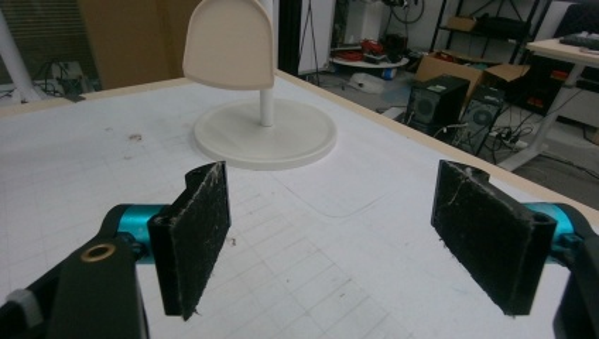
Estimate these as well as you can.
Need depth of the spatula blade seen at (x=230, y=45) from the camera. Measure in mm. Somewhere near 316 millimetres.
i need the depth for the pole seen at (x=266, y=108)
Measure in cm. That's 43.8 centimetres.
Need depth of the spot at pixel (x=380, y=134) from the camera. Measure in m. 0.475 metres, roughly.
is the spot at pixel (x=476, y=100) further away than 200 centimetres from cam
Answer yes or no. No.
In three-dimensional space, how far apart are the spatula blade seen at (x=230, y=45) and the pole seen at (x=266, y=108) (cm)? It's about 13.1 centimetres.
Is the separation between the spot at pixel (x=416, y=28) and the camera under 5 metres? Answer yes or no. Yes.
